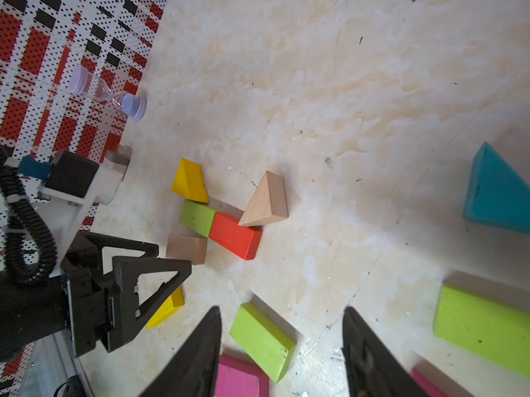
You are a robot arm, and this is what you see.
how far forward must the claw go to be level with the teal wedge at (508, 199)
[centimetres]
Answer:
4.3 cm
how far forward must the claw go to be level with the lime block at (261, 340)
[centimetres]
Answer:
6.1 cm
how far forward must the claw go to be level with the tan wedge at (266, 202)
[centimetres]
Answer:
11.4 cm
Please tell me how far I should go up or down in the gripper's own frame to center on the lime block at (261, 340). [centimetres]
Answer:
down 10.8 cm
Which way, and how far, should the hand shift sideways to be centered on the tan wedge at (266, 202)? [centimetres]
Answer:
left 1.1 cm
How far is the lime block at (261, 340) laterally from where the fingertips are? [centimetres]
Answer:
left 1.5 cm
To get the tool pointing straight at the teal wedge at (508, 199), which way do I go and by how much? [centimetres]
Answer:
right 12.2 cm and up 3.3 cm
